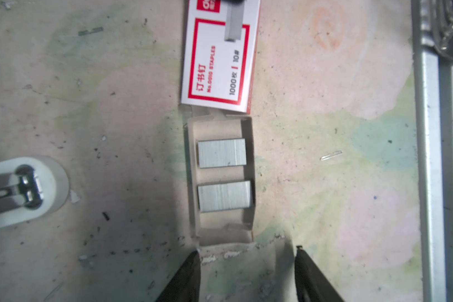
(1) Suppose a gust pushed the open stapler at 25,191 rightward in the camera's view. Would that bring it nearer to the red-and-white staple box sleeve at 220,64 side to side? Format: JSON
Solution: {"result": "yes"}
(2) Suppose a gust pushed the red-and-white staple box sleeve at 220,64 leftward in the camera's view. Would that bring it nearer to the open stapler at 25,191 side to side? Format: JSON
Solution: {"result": "yes"}
